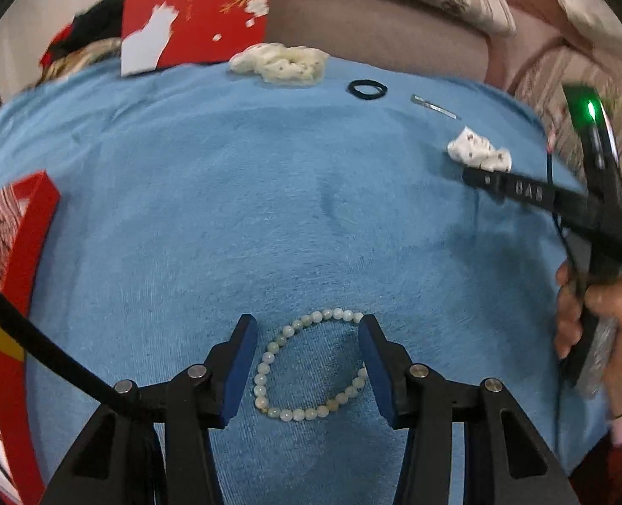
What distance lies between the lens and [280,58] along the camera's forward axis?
25.4 centimetres

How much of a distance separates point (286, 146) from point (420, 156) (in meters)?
0.124

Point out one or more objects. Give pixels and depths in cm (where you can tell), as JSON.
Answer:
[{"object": "red box", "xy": [20, 246]}, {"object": "blue towel", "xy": [226, 208], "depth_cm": 15.8}, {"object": "pale green bead bracelet", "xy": [306, 364]}]

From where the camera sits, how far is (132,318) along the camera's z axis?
11.2cm

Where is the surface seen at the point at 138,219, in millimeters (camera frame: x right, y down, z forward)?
(-114, -22, 143)

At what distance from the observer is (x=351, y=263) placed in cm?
15.2

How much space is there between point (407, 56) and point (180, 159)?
0.519 metres

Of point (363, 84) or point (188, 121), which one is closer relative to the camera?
point (188, 121)

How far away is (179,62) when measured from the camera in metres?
0.283

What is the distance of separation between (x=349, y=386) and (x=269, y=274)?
0.073m

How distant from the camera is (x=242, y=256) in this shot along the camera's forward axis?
14.3 centimetres

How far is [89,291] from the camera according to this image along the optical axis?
4.43 inches

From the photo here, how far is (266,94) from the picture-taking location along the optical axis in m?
0.242

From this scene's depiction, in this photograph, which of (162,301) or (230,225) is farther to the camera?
(230,225)

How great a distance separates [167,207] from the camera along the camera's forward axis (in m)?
0.151

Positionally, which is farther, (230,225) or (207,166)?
(207,166)

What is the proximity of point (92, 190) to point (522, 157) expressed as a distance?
20.91 inches

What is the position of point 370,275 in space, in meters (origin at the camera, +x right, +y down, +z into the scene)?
(0.035, 0.013, 0.150)
